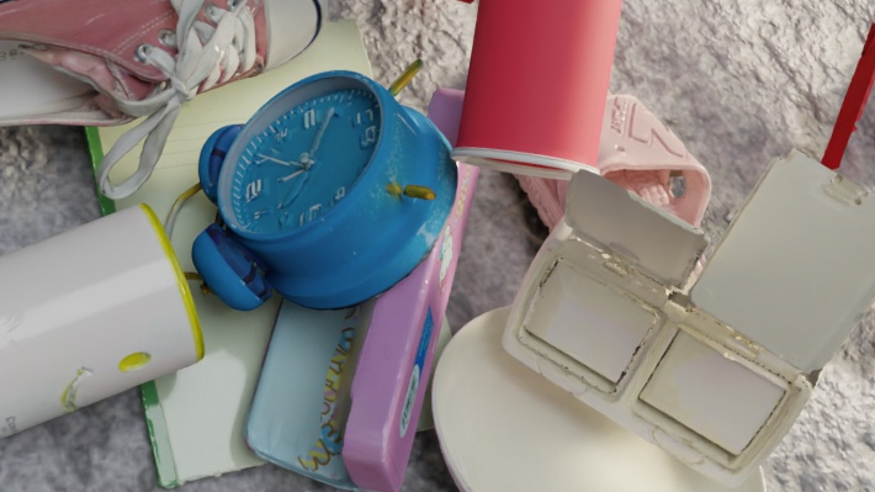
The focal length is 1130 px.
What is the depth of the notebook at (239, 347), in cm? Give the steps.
Opposite edges: (345, 19), (383, 481)
Actual size: about 25.8 cm
Size in pixels = sqrt((383 - 345)^2 + (481 - 19)^2) = 464 px
Distance from the camera = focal length * actual size / size in pixels = 1130 * 25.8 / 464 = 62.8 cm
